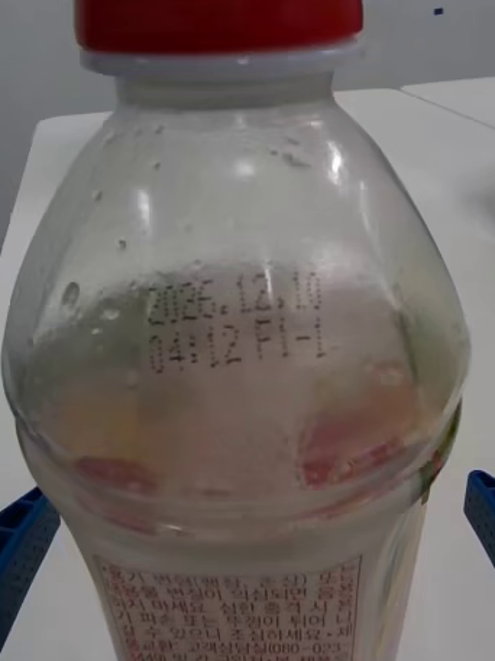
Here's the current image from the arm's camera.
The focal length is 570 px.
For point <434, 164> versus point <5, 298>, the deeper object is point <434, 164>.
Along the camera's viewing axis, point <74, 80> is 59.6 inches out.
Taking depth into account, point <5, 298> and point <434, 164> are 18.6 inches apart.
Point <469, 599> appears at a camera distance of 7.6 inches.
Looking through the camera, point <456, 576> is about 7.9 inches away.
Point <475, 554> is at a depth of 8.2 inches.
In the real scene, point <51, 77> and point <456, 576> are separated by 63.7 inches, point to point.
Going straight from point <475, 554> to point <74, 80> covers 63.0 inches.
